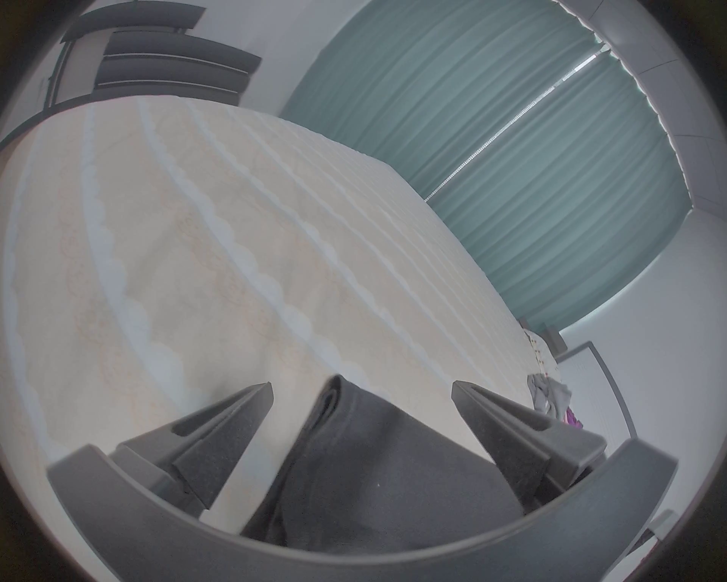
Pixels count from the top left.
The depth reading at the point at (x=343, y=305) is 16.7 cm.
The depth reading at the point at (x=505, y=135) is 92.0 cm.
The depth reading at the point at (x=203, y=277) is 9.8 cm.
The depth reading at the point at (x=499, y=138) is 94.8 cm.
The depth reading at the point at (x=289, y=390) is 10.0 cm.
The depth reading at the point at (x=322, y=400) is 10.9 cm.
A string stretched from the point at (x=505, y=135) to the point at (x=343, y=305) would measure 163.8 cm.
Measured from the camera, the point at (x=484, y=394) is 7.3 cm away.
